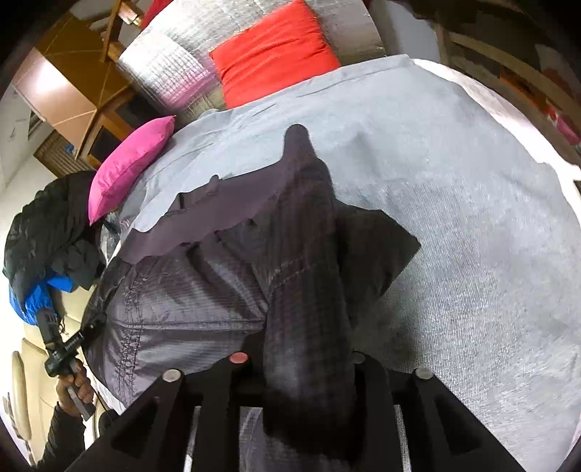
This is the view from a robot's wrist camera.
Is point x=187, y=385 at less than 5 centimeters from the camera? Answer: Nope.
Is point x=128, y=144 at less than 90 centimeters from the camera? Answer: Yep.
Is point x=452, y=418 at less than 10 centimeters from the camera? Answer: Yep.
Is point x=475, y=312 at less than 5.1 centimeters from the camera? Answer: Nope.
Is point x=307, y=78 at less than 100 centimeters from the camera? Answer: Yep.
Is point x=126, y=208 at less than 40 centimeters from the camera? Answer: Nope.
